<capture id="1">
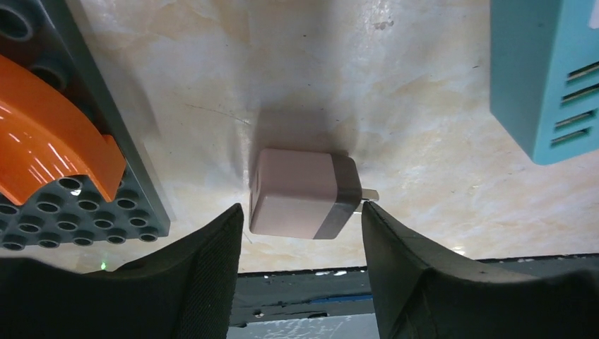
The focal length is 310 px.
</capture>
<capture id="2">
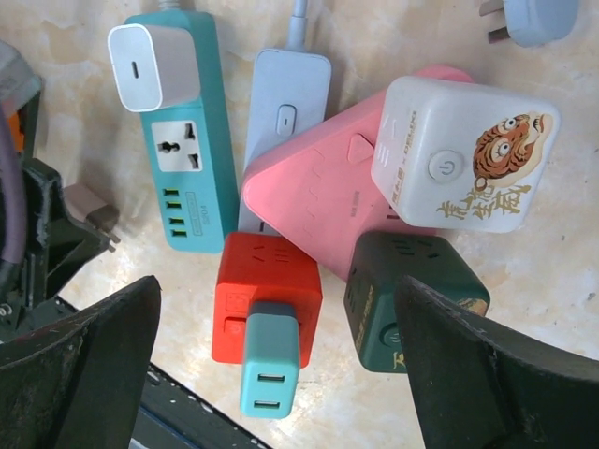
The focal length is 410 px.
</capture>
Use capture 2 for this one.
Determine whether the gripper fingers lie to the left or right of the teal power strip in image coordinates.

right

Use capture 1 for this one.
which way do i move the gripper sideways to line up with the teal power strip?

right

